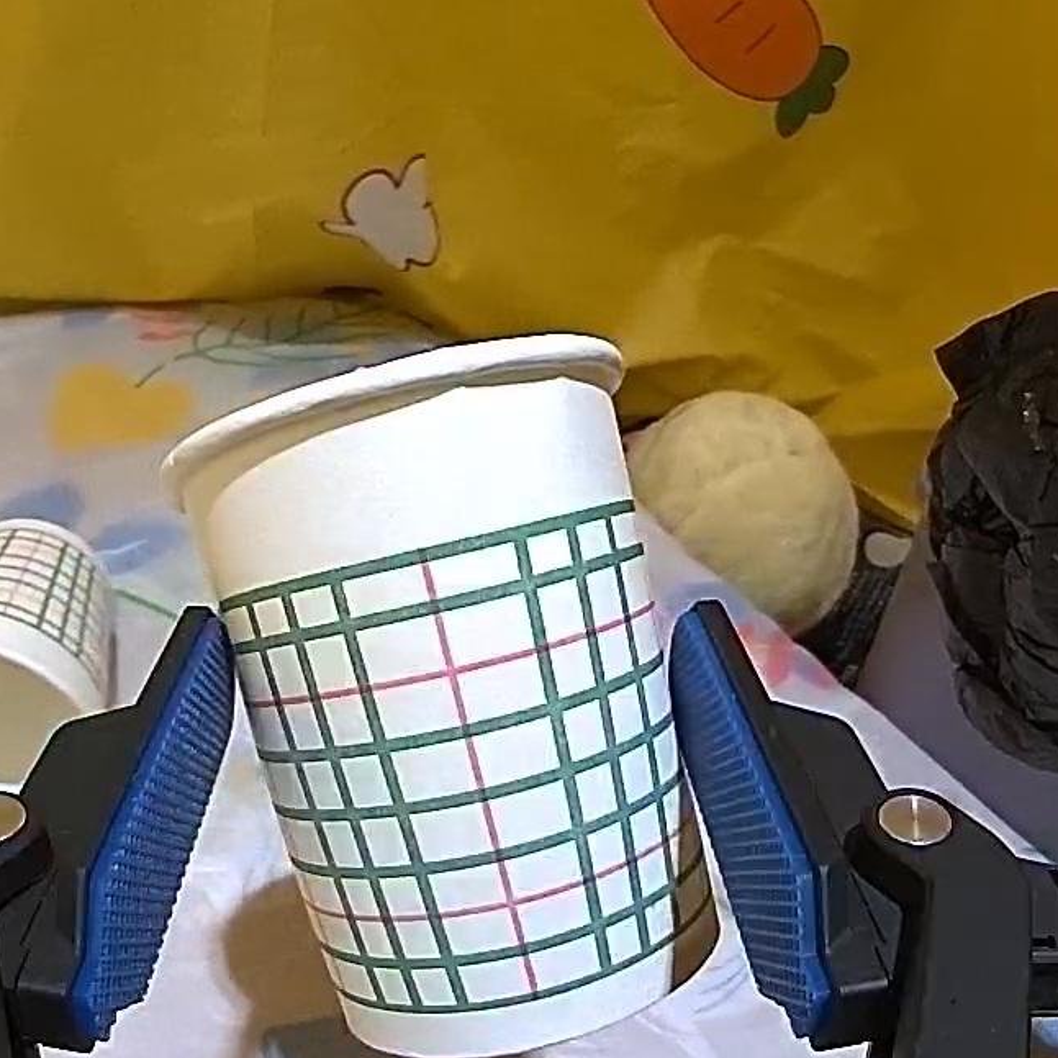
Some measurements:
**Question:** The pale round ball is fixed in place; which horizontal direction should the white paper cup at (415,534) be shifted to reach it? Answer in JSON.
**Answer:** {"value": "right"}

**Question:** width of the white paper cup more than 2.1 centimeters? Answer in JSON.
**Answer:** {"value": true}

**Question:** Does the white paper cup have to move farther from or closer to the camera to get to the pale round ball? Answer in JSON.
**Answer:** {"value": "farther"}

